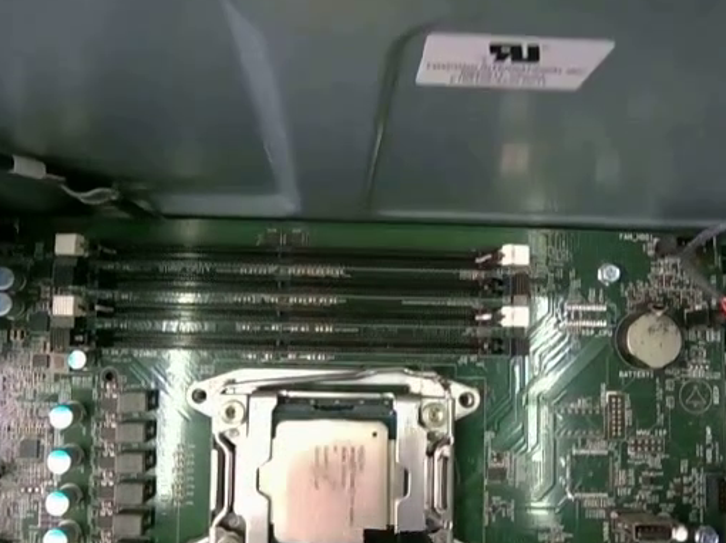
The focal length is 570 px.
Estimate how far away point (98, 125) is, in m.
0.134
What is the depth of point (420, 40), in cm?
8.9
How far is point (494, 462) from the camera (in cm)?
20.0
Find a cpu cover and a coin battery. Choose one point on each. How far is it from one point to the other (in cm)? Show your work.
Cpu cover: pixel (436, 476), depth ≈ 19.3 cm
Coin battery: pixel (649, 340), depth ≈ 19.8 cm
Gap in the image plane ≈ 9.0 cm
Depth gap = 19.8 - 19.3 = 0.5 cm
Total distance = √(gap in the image plane² + depth gap²) = √(9.0² + 0.5²) = 9.0 cm
